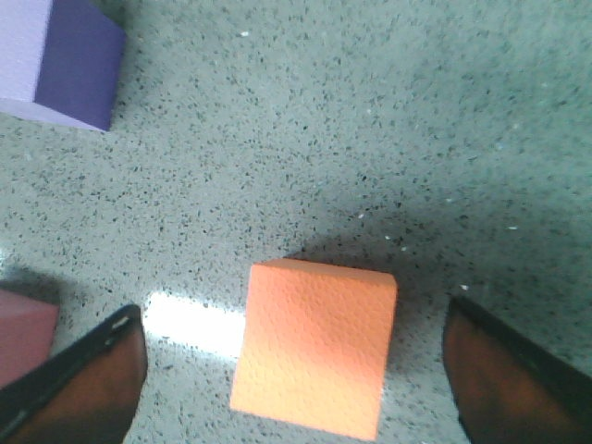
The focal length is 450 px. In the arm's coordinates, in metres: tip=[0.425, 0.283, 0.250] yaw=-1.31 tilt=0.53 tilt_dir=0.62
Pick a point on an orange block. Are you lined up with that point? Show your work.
Orange block: pixel (311, 365)
Going straight down, the gripper lands at: (336, 314)
Offset right in the picture: about -0.011 m
Offset up in the picture: about -0.020 m
Picture right, in the arm's axes = (cos(yaw), sin(yaw)) = (cos(-1.31), sin(-1.31)) = (0.258, -0.966)
Picture up, in the arm's axes = (-sin(yaw), cos(yaw)) = (0.966, 0.258)
Move = offset right * picture right + offset up * picture up = -0.011 * (0.258, -0.966) + (-0.020) * (0.966, 0.258) = (-0.022, 0.005) m
Goal = tip + move = (0.425, 0.283) + (-0.022, 0.005) = (0.403, 0.288) m
Distance to move = sqrt((-0.022)^2 + 0.005^2) = 0.023 m
Lined up (within 0.02 m)? 0.023 >= 0.02, so no
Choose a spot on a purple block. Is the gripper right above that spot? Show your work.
Purple block: pixel (60, 46)
Going straight down, the gripper lands at: (336, 314)
Offset right in the picture: about -0.128 m
Offset up in the picture: about 0.125 m
Picture right, in the arm's axes = (cos(yaw), sin(yaw)) = (cos(-1.31), sin(-1.31)) = (0.258, -0.966)
Picture up, in the arm's axes = (-sin(yaw), cos(yaw)) = (0.966, 0.258)
Move = offset right * picture right + offset up * picture up = -0.128 * (0.258, -0.966) + 0.125 * (0.966, 0.258) = (0.088, 0.156) m
Goal = tip + move = (0.425, 0.283) + (0.088, 0.156) = (0.513, 0.439) m
Distance to move = sqrt(0.088^2 + 0.156^2) = 0.179 m
Lined up (within 0.02 m)? 0.179 >= 0.02, so no
